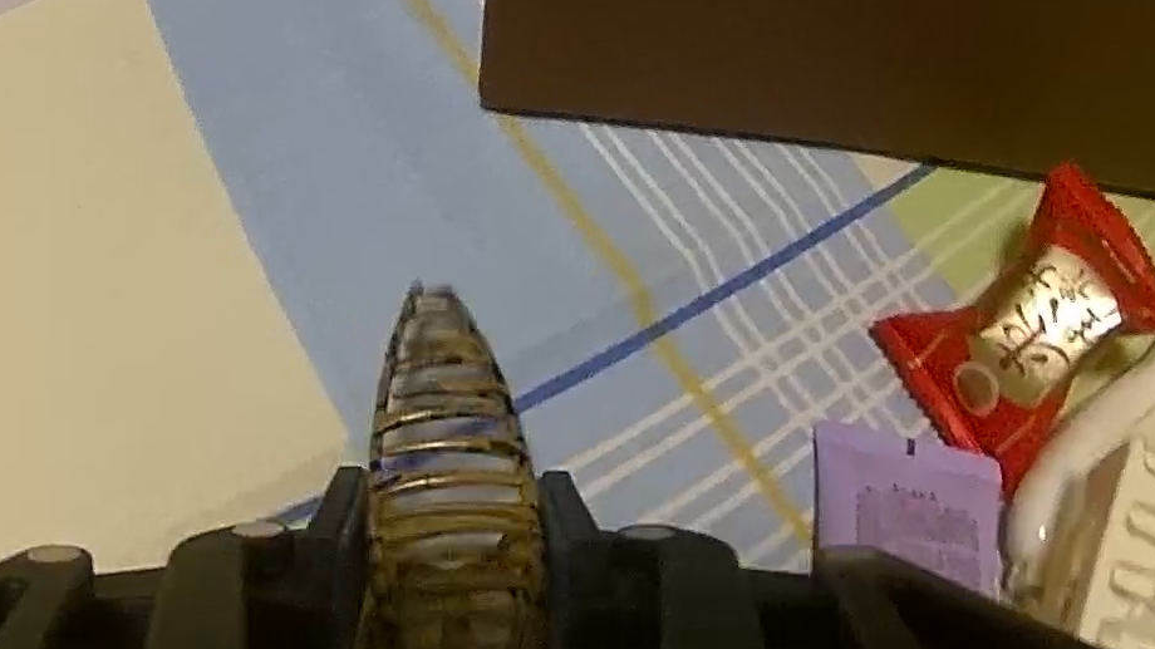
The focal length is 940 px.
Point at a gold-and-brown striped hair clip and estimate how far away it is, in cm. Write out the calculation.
Position in the image: (453, 471)
Opposite edges: (366, 522), (542, 511)
Size in pixels = √((542 - 366)² + (522 - 511)²) = 176 px
Physical size ≈ 2.4 cm
Depth = focal length × physical size / size in pixels = 940 × 2.4 / 176 = 12.8 cm
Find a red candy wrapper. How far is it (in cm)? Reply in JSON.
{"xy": [1031, 333], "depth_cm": 17.4}
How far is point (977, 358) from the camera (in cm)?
18.1
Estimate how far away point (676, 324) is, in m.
0.200
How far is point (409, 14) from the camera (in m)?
0.247
